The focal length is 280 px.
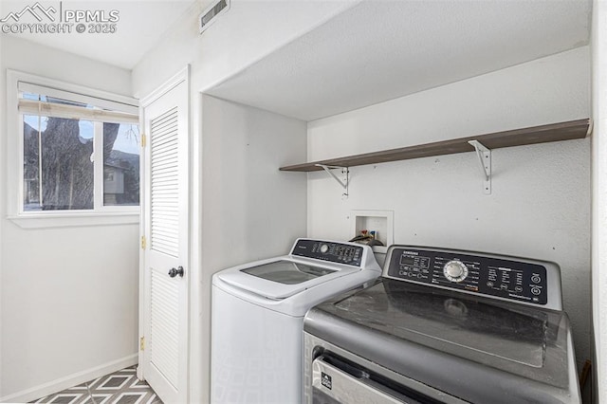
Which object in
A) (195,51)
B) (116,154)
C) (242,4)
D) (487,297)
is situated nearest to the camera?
(487,297)

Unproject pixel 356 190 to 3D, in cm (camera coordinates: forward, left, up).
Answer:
(177, -33, 7)

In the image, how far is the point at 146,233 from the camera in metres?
2.13

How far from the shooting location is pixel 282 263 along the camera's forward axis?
1680mm

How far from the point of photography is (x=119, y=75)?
2.32 meters

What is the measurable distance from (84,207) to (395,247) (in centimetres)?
234

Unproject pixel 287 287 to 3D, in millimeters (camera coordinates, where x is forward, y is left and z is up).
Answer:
(1206, 66, -364)

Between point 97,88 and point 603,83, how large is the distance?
9.24 feet

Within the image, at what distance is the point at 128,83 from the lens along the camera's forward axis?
7.77ft

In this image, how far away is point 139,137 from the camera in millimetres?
2252

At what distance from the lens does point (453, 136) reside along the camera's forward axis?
4.50 ft

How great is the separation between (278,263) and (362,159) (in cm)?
77

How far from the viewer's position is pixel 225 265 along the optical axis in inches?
63.0

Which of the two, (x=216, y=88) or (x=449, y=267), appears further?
(x=216, y=88)

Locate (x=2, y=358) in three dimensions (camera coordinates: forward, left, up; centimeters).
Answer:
(182, 193, -101)

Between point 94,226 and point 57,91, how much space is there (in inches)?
39.7

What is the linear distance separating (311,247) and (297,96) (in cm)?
88

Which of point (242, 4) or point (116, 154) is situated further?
point (116, 154)

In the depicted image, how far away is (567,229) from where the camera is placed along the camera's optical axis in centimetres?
108

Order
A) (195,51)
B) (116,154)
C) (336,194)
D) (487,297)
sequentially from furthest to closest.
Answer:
1. (116,154)
2. (336,194)
3. (195,51)
4. (487,297)

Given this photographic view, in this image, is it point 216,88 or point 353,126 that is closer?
point 216,88

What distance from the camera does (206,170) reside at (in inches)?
60.0

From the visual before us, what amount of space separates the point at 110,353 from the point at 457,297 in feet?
8.47
